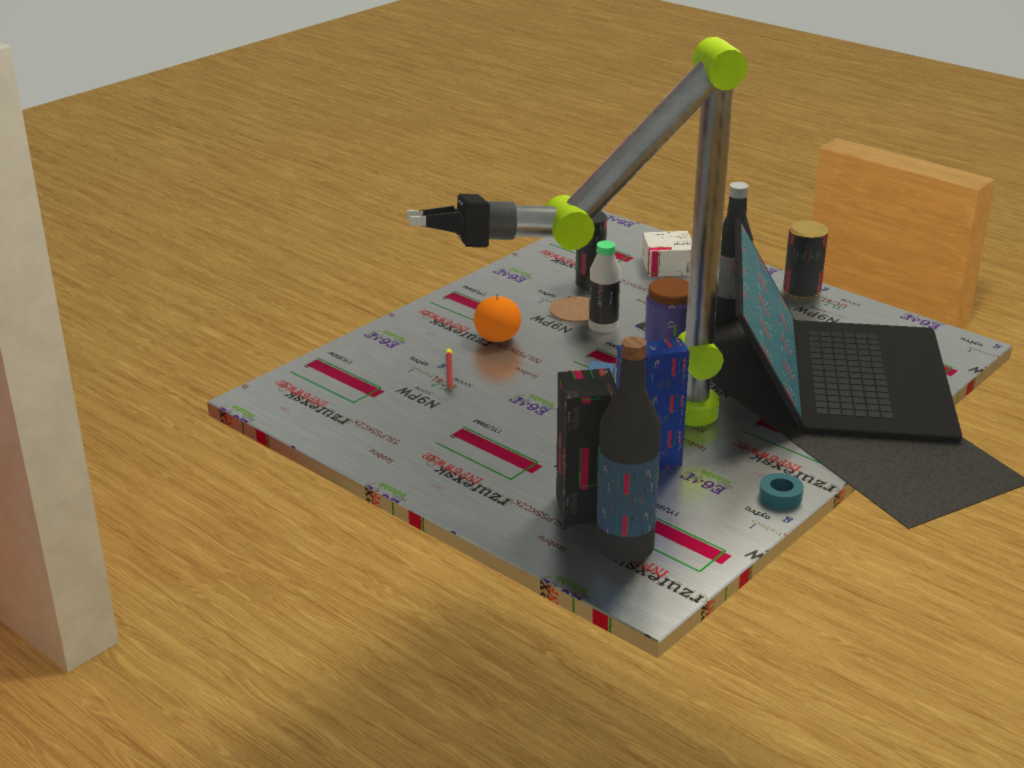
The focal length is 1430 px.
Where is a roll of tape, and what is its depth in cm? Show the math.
Location: (781, 497)
Edge pixels: (759, 491), (802, 491)
Apparent size = 802 - 759 = 43 px
Physical size: about 5.8 cm
Depth = focal length * physical size / apparent size = 1430 * 5.8 / 43 = 192.9 cm
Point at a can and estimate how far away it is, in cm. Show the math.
Location: (805, 259)
Edge pixels: (801, 298), (809, 221)
Apparent size = sqrt((809 - 801)^2 + (298 - 221)^2) = 77 px
Physical size: about 13.3 cm
Depth = focal length * physical size / apparent size = 1430 * 13.3 / 77 = 247.0 cm
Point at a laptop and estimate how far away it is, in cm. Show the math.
Location: (844, 365)
Edge pixels: (736, 305), (961, 434)
Apparent size = sqrt((961 - 736)^2 + (434 - 305)^2) = 259 px
Physical size: about 38.6 cm
Depth = focal length * physical size / apparent size = 1430 * 38.6 / 259 = 213.1 cm
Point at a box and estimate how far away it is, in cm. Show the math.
Location: (580, 440)
Edge pixels: (585, 523), (587, 370)
Apparent size = sqrt((587 - 585)^2 + (523 - 370)^2) = 153 px
Physical size: about 21.0 cm
Depth = focal length * physical size / apparent size = 1430 * 21.0 / 153 = 196.3 cm
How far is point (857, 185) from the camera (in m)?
4.358
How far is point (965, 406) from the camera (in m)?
3.983
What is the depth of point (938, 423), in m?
2.103
